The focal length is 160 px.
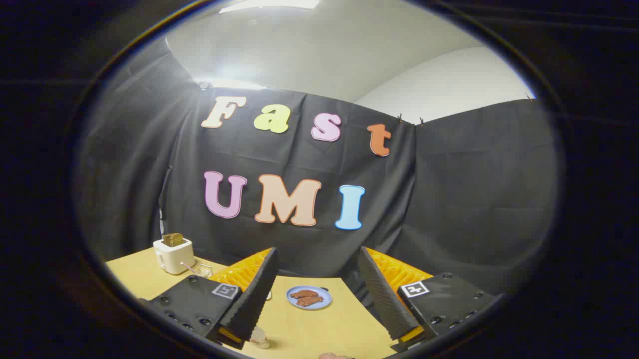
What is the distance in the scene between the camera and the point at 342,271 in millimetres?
850

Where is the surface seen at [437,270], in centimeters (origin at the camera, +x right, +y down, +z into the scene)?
(62.8, 53.7, 61.1)

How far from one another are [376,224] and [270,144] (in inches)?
32.94

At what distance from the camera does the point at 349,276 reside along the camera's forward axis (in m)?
0.844

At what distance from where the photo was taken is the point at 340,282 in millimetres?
719

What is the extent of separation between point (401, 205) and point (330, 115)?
2.710 ft

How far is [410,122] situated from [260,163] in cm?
117.6

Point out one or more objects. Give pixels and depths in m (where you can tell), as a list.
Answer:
- white toaster (173, 255)
- small wire rack (200, 269)
- blue plate (309, 297): 0.535 m
- light wooden table (310, 331)

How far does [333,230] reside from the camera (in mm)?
899

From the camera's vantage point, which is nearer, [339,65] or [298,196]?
[298,196]

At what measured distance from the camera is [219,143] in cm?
89.1

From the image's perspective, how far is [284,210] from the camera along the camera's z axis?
0.879 meters

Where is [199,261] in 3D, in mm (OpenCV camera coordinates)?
(-668, 470, 599)

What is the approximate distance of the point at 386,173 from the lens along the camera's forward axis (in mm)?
1007

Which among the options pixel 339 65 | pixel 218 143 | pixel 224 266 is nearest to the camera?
pixel 224 266

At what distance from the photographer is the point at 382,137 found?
3.391ft

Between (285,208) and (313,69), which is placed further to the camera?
(313,69)

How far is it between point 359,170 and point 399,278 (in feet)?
3.074
